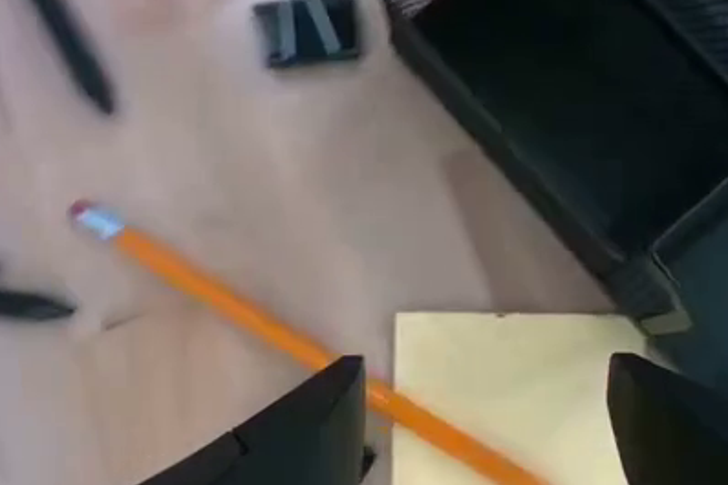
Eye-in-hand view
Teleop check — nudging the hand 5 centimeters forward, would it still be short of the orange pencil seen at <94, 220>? Yes
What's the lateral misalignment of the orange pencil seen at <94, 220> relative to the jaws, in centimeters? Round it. For the orange pencil seen at <94, 220>: 12 centimeters left.
